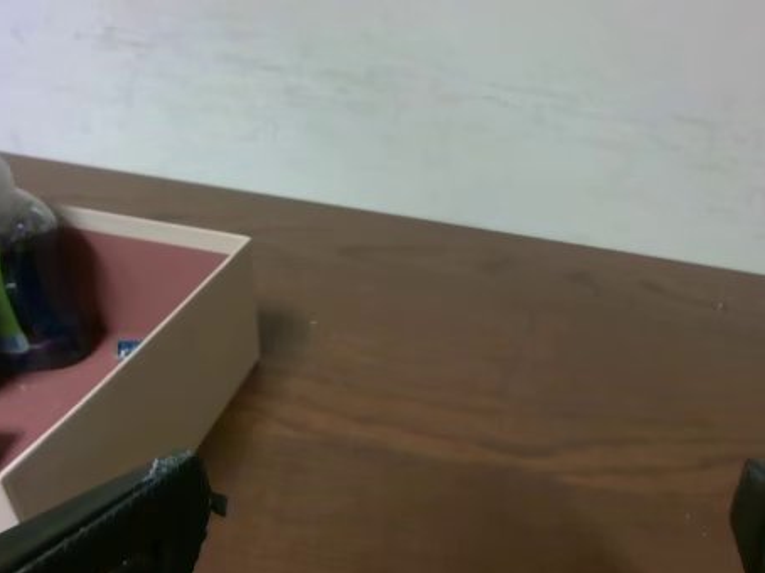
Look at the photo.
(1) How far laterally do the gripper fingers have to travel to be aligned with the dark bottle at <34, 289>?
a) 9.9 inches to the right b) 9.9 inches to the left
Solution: b)
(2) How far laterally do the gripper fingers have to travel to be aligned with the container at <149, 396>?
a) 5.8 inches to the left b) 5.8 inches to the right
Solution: a)
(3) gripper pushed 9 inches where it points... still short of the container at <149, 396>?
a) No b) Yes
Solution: a)
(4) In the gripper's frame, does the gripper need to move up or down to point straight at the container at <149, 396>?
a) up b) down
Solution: b)
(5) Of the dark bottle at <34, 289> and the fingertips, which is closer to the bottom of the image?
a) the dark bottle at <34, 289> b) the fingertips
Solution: b)
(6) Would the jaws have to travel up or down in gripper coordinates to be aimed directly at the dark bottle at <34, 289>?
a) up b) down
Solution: b)
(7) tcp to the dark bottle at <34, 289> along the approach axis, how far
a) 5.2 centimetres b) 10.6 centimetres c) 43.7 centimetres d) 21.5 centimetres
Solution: d)
